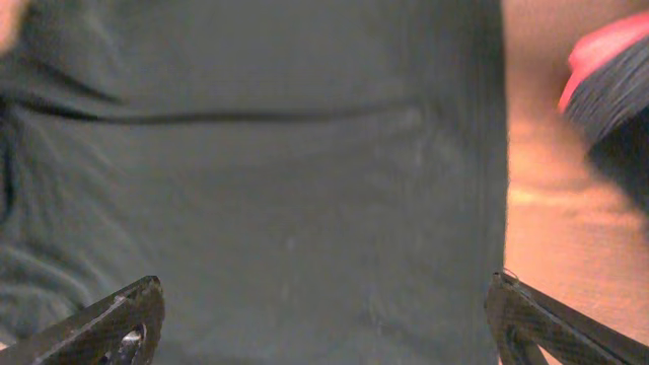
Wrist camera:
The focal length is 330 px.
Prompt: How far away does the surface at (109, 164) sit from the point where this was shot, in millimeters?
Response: 359 millimeters

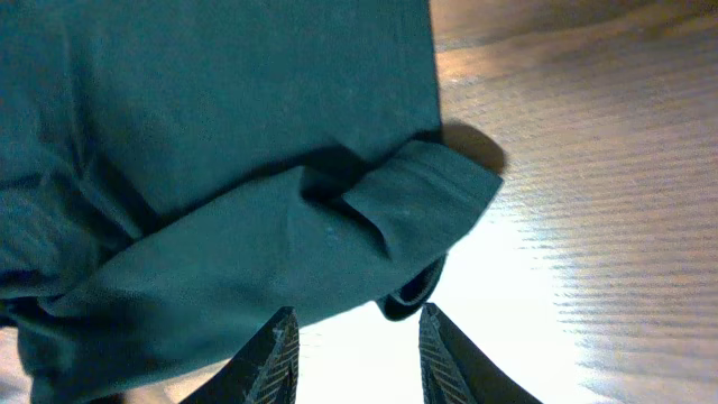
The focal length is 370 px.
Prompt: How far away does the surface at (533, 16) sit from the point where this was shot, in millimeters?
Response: 174 millimeters

